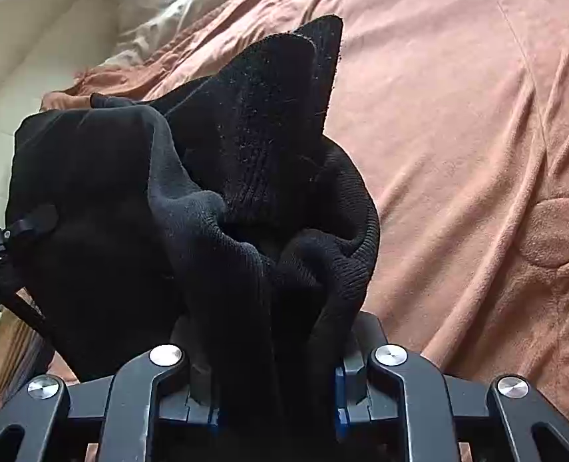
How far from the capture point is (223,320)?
96mm

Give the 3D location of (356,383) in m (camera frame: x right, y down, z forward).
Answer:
(0.016, 0.034, 0.090)

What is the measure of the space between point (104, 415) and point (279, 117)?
0.085 meters

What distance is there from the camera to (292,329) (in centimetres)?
10.2

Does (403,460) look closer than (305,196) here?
Yes

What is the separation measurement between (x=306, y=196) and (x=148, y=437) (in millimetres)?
72

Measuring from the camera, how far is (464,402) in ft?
0.266

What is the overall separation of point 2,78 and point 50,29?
34.6 centimetres

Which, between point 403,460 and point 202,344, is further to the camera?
point 202,344

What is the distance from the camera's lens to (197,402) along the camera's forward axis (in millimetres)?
87

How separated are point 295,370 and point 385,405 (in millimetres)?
26

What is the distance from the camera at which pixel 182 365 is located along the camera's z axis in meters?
0.092

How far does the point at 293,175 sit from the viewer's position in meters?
0.112

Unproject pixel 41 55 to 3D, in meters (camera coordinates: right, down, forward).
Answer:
(-0.952, -0.661, 1.378)

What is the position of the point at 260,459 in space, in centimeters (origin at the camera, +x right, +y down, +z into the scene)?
(-0.6, 6.4, 10.8)

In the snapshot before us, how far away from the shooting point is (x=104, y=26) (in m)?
1.628

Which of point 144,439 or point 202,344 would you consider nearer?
point 144,439

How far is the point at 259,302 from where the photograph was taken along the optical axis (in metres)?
0.094

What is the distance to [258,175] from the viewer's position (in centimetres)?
11.2

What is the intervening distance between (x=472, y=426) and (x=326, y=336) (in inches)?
1.56

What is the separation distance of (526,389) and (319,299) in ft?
0.173
